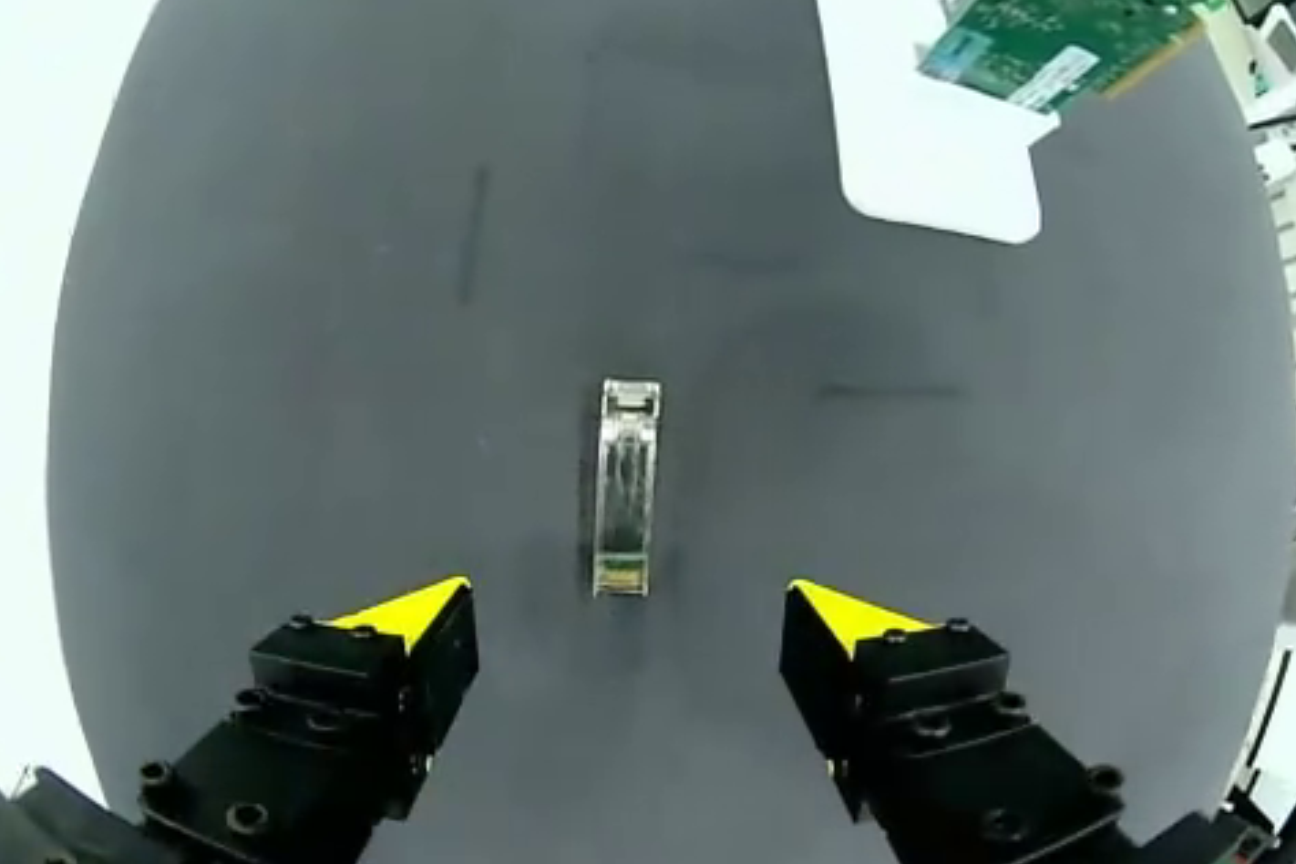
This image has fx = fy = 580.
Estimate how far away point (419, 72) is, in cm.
16.1
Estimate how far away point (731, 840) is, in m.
0.14
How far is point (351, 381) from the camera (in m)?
0.15
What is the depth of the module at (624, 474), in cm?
15.5
